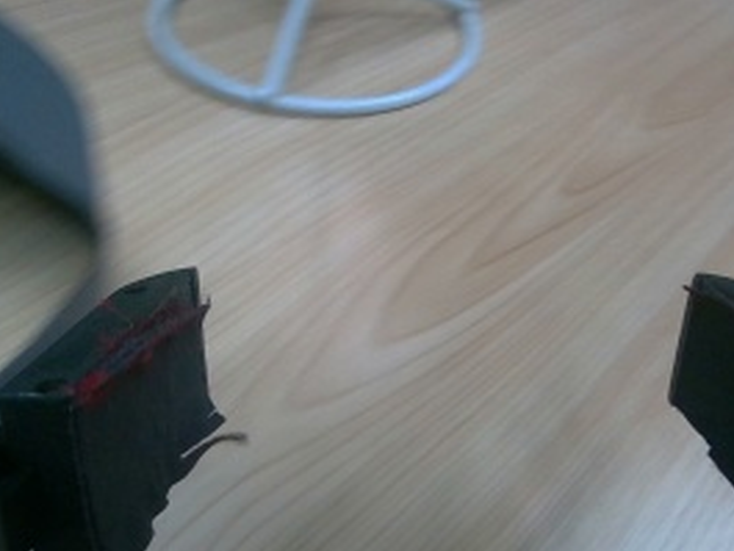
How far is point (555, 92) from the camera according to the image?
0.795 ft

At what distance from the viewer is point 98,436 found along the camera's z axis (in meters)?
0.067

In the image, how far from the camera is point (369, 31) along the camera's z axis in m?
0.264

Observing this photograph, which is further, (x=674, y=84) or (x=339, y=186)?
(x=674, y=84)

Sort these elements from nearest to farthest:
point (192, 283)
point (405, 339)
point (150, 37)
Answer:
point (192, 283)
point (405, 339)
point (150, 37)

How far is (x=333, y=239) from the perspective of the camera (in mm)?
180

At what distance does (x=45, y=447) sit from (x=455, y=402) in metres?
0.100

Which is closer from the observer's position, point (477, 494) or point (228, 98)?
point (477, 494)

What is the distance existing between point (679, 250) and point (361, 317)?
10.5 centimetres

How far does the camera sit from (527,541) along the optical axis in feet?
0.412

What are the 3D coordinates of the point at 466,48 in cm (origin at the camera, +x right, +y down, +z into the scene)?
(4.2, -9.5, 25.2)

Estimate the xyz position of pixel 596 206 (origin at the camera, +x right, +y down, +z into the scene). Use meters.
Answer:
(0.076, -0.023, 0.198)

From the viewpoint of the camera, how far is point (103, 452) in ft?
0.223

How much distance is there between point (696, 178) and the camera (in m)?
0.212

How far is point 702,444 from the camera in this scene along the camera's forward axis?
0.143m

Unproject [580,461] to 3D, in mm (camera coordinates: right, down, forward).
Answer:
(50, 43, 138)

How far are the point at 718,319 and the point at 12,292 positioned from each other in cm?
16.3

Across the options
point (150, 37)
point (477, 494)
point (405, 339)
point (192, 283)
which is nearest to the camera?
point (192, 283)

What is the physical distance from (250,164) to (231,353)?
0.242 ft

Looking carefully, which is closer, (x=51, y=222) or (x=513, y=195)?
(x=51, y=222)

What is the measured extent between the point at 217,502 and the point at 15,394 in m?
0.073

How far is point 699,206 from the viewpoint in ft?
0.663

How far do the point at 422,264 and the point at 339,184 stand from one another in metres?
0.042
